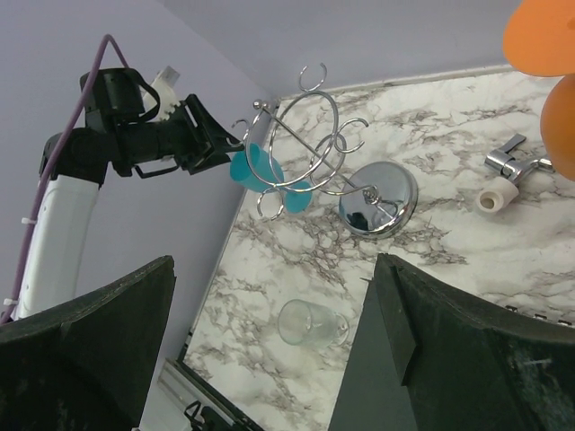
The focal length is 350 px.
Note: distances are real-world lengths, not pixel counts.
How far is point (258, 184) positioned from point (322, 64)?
1.026 ft

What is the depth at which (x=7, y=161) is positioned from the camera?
0.598 meters

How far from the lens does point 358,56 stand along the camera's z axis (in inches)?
27.51

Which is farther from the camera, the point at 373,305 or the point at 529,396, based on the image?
the point at 373,305

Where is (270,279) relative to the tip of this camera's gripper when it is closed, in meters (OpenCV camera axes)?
(-0.035, 0.111, 0.596)

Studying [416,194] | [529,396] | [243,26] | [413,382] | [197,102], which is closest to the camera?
[529,396]

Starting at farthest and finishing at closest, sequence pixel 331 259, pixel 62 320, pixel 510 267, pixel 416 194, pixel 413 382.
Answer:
pixel 331 259, pixel 416 194, pixel 510 267, pixel 413 382, pixel 62 320

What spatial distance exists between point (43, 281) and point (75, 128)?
186 mm

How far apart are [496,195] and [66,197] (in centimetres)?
54.9

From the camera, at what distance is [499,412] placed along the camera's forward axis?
66 mm

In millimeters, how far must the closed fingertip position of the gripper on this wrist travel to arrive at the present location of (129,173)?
413

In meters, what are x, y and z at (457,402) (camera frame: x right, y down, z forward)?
(0.039, 0.043, 0.081)

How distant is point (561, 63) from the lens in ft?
0.646

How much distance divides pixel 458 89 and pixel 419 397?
0.639 meters

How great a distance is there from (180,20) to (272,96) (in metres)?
0.296

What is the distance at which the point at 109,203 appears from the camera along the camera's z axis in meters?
0.720

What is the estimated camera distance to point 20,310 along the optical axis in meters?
0.404

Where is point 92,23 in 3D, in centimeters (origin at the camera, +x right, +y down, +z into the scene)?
(-37.3, -36.7, 65.7)

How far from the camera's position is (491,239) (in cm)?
50.1

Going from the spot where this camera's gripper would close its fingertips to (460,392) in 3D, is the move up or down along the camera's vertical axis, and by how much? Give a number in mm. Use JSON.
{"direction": "down", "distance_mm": 21}

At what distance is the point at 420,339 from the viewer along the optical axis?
0.343 feet

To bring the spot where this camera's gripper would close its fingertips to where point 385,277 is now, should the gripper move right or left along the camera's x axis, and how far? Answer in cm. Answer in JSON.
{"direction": "right", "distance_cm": 4.4}

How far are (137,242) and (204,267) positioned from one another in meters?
0.186

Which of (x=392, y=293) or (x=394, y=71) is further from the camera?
(x=394, y=71)

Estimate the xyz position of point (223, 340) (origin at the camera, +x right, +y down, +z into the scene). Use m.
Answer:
(-0.148, 0.270, 0.773)

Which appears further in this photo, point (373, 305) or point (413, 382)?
point (373, 305)

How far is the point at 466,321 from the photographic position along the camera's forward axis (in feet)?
0.257
